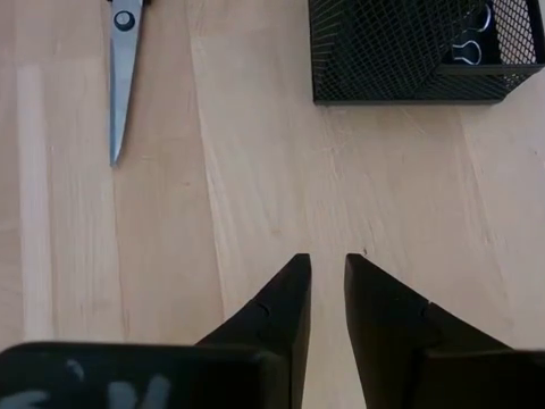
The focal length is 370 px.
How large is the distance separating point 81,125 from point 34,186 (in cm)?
3.8

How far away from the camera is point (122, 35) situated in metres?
0.199

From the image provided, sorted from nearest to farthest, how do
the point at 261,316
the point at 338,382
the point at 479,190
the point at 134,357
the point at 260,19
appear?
the point at 134,357 → the point at 261,316 → the point at 338,382 → the point at 479,190 → the point at 260,19

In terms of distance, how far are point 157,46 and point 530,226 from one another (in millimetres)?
221

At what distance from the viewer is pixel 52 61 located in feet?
0.661

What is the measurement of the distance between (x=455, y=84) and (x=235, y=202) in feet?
0.406

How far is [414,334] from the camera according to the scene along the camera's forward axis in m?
0.060

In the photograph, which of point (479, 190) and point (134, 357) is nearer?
point (134, 357)

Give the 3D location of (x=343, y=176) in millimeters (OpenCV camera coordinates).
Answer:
(37, -14, 189)

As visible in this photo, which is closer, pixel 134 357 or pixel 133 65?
pixel 134 357

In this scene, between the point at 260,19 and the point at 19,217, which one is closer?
the point at 19,217

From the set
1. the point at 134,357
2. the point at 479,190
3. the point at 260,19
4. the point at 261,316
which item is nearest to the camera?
the point at 134,357

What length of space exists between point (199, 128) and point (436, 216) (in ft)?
0.428

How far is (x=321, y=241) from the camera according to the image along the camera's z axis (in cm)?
18.2

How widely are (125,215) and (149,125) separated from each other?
0.159 ft

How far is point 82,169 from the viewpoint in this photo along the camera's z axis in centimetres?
18.9

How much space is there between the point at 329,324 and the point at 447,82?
5.12 inches

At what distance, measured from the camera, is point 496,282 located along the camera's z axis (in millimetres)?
178

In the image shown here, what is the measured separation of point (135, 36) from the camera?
0.199 metres

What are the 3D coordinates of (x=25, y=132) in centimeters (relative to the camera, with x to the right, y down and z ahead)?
(-12.8, -3.7, 19.3)

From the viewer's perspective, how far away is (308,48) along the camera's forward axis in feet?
0.671

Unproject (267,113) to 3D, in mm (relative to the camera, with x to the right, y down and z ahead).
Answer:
(-3, -49, 196)

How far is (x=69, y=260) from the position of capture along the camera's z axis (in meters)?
0.178
